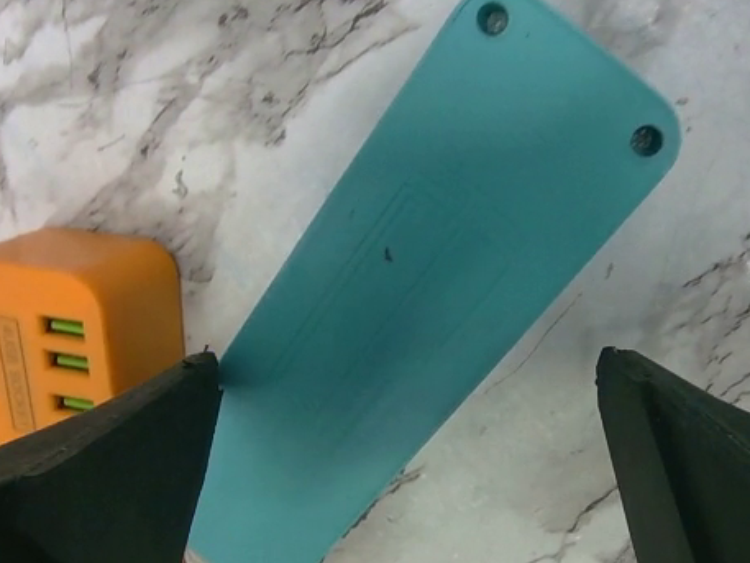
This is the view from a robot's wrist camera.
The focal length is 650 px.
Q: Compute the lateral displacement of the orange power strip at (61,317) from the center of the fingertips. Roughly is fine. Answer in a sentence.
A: The lateral offset of the orange power strip at (61,317) from the gripper fingertips is 0.09m left.
